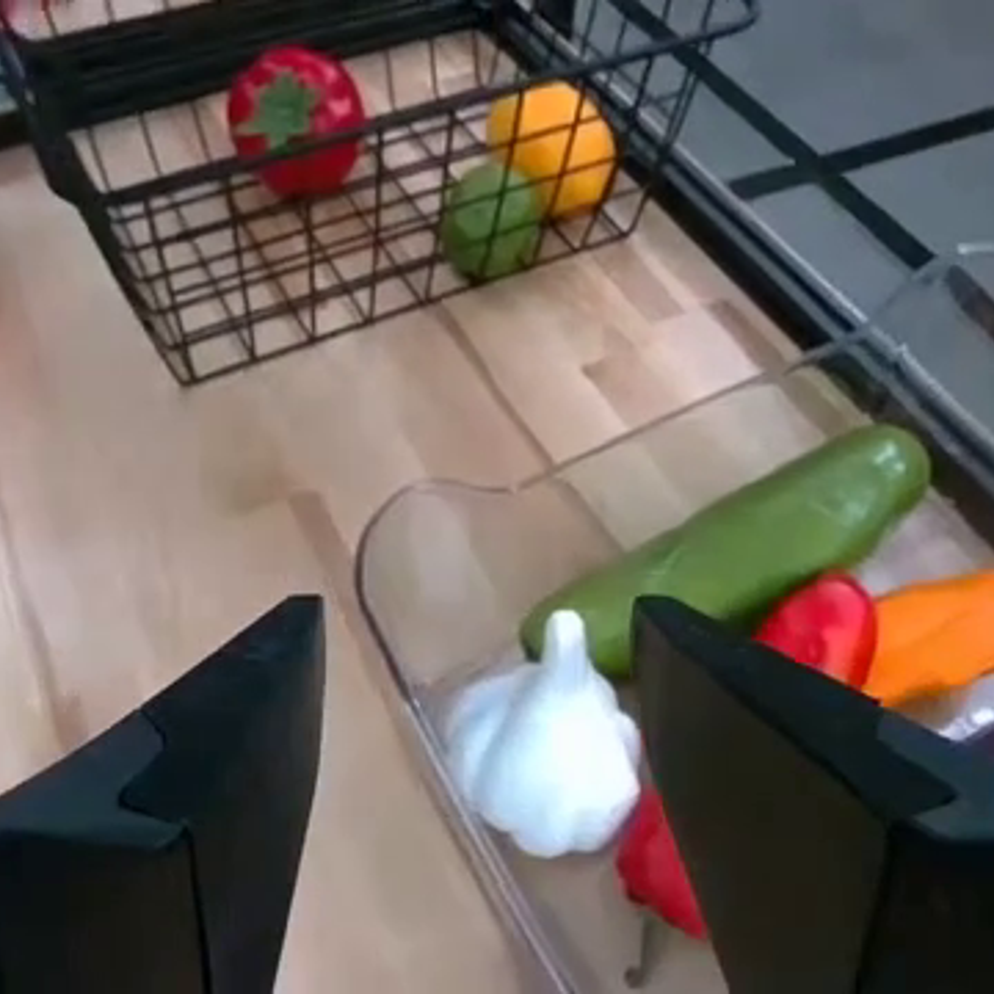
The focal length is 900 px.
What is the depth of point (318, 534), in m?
0.36
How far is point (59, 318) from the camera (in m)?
0.43
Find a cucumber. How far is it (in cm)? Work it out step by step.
Pixel: (796, 525)
Opposite edges: (703, 510), (758, 612)
Apparent span = sqrt((758 - 703)^2 + (612 - 510)^2) = 116 px
Actual span: about 4.0 cm
Depth = focal length * actual span / apparent span = 900 * 4.0 / 116 = 31.0 cm
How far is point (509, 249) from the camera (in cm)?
43.0
